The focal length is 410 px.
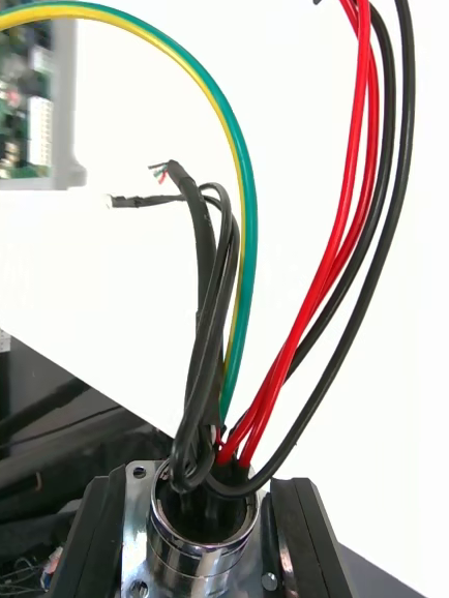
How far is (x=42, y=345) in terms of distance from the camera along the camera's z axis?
660mm

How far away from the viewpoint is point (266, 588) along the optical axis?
0.08m

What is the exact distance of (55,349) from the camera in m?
0.63

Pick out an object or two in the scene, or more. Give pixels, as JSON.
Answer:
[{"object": "board", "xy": [24, 92]}]

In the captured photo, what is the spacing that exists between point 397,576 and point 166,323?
0.31 metres

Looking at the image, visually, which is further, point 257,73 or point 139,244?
point 139,244

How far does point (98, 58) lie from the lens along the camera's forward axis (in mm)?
374

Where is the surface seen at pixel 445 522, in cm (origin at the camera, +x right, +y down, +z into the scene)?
(15.1, 15.3, 27.5)

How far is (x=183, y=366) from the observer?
43.9 centimetres

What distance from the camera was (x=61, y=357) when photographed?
619 millimetres

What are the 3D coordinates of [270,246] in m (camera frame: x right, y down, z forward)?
(0.041, -0.046, 0.364)

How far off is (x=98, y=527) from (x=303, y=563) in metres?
0.04

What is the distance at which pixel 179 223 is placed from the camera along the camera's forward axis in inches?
17.09

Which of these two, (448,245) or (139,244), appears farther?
(139,244)

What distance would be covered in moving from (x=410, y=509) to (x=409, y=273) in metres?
0.17

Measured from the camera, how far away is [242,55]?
1.242ft

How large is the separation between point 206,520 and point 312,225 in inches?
11.09

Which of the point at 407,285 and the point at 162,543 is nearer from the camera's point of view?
the point at 162,543
